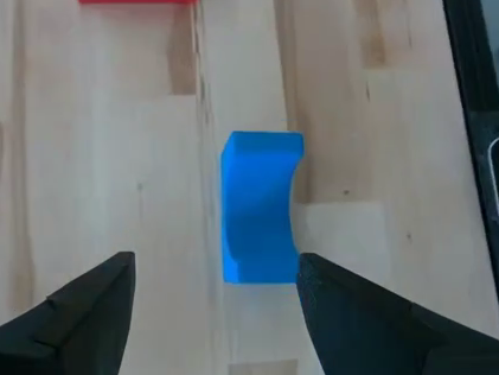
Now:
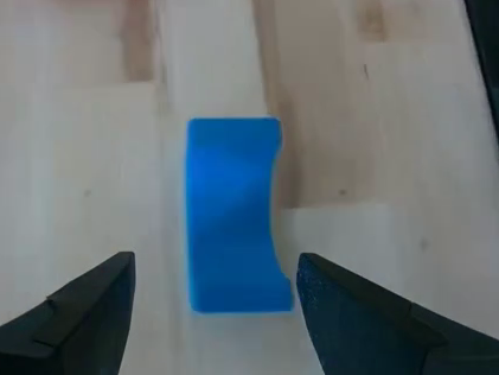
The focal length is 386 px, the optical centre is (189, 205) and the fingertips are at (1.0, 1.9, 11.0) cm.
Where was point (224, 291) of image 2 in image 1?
[253, 267]
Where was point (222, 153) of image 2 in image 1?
[255, 162]
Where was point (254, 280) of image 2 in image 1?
[278, 259]
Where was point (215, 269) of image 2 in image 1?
[248, 250]
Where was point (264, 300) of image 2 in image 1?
[285, 275]
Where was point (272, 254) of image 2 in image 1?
[290, 240]
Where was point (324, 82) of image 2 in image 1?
[334, 100]
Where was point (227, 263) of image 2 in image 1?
[257, 245]
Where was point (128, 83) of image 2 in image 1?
[172, 96]
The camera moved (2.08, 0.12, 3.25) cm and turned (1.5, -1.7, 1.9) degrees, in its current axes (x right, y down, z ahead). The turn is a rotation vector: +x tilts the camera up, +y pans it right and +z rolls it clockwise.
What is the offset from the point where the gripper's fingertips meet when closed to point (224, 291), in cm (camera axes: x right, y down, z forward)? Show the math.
Match in image 1: (253, 267)
Lens distortion: small
Without the rotation = (253, 267) rotated by (-1.5, 1.7, -1.9) degrees = (267, 275)
Shift in x = 267 - 224 = 43 px
Pixels from centre = 267 - 189 = 78 px
Depth = (focal length * move right - pixels from centre * move ahead) / shift = (386 * 2.08 - 78 * 3.25) / 43 = (802.88 - 253.5) / 43 = 549.38 / 43 = 12.8 cm
Right of the camera = (x - centre x) * depth / focal length = (224 - 189) * 12.8 / 386 = 1.2 cm
Down from the camera = (y - centre y) * depth / focal length = (291 - 205) * 12.8 / 386 = 2.9 cm
From the fingertips = (right, down, depth) - fingertips = (1.2, 2.9, 12.8) - (1.0, 1.9, 11.0) = (0.2, 1.0, 1.8) cm
Between the fingers? maybe
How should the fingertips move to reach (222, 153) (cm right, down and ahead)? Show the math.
Match in image 1: (255, 162)
Lens distortion: small
Without the rotation = (255, 162) rotated by (-1.5, 1.7, -1.9) degrees = (265, 170)
Shift in x = 265 - 222 = 43 px
Pixels from centre = 265 - 189 = 76 px
Depth = (focal length * move right - pixels from centre * move ahead) / shift = (386 * 2.08 - 76 * 3.25) / 43 = (802.88 - 247) / 43 = 555.88 / 43 = 12.9 cm
Right of the camera = (x - centre x) * depth / focal length = (222 - 189) * 12.9 / 386 = 1.1 cm
Down from the camera = (y - centre y) * depth / focal length = (153 - 205) * 12.9 / 386 = -1.7 cm
From the fingertips = (right, down, depth) - fingertips = (1.1, -1.7, 12.9) - (1.0, 1.9, 11.0) = (0.1, -3.6, 1.9) cm
Between the fingers? no
